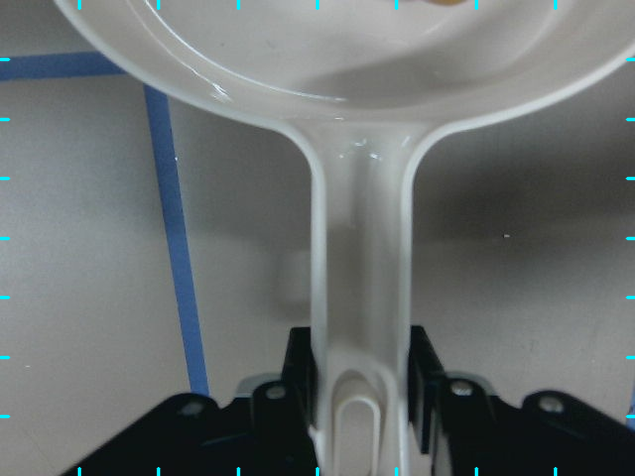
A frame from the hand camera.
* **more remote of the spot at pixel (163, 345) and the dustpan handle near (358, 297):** the spot at pixel (163, 345)
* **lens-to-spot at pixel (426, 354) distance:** 13.2 centimeters
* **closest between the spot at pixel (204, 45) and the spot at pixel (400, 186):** the spot at pixel (400, 186)
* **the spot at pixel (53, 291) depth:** 22.6 centimeters
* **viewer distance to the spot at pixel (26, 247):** 22.2 centimeters
